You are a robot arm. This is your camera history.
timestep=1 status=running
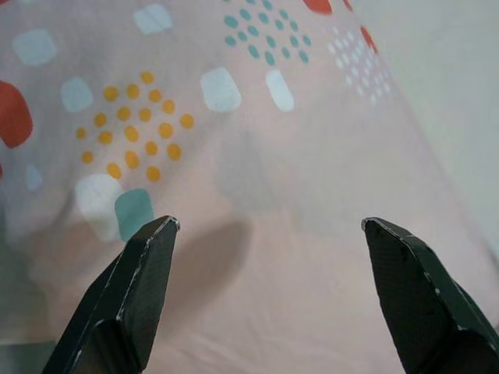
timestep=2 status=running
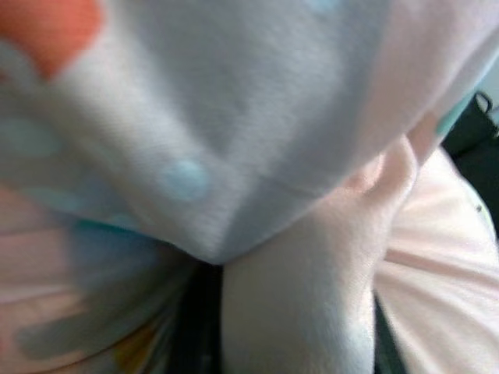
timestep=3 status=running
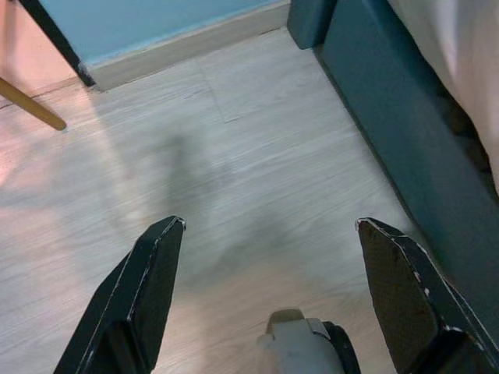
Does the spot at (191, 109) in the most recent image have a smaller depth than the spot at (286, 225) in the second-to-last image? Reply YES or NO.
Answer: NO
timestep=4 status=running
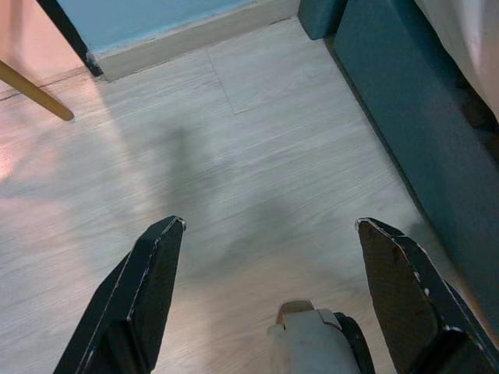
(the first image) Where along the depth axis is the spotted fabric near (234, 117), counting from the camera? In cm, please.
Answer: 14.9 cm
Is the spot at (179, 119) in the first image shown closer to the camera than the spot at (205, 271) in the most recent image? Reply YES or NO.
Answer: YES
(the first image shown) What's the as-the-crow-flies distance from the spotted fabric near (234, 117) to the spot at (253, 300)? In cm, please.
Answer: 9.2 cm
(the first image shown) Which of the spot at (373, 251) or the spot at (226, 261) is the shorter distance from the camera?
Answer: The spot at (373, 251)
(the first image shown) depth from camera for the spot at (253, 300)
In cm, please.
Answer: 16.2 cm
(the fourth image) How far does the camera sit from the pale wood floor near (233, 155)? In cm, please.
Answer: 60.3 cm
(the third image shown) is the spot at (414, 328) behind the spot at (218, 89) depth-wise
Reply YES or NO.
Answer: NO
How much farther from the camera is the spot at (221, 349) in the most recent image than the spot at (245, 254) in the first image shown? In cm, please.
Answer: 33.4 cm
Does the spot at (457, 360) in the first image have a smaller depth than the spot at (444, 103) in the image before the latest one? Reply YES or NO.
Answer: YES
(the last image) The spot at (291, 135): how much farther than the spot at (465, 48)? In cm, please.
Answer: 25.6 cm
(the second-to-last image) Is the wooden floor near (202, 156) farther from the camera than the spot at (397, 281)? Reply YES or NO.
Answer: YES
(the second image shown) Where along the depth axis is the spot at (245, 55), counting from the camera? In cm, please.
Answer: 6.7 cm
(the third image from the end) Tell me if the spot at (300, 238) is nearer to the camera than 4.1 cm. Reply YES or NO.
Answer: NO
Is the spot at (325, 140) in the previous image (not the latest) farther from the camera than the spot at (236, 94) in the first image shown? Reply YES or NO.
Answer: YES
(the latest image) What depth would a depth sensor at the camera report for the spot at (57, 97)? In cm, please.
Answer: 62.8 cm
